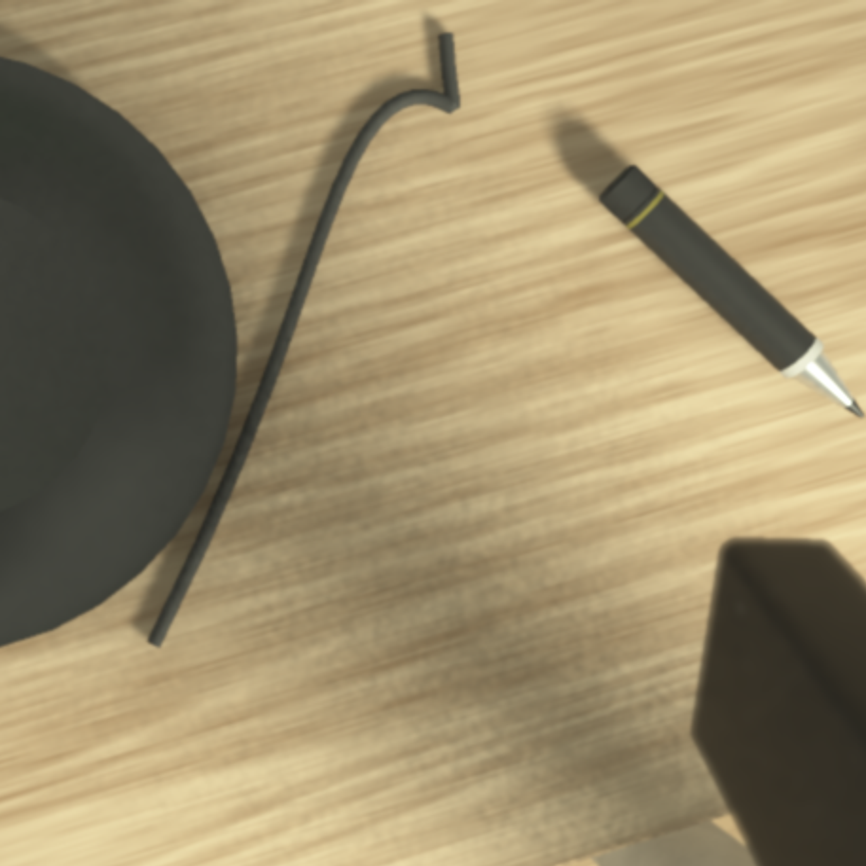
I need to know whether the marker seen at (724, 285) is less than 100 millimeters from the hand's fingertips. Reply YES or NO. NO
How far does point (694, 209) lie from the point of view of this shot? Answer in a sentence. The picture puts point (694, 209) at a depth of 401 millimeters.
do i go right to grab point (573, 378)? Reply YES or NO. YES
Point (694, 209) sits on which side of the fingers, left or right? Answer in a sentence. The lateral correction needed for point (694, 209) is to the right.
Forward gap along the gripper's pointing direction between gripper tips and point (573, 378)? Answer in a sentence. The remaining forward travel before the fingers are even with point (573, 378) is 281 millimeters.
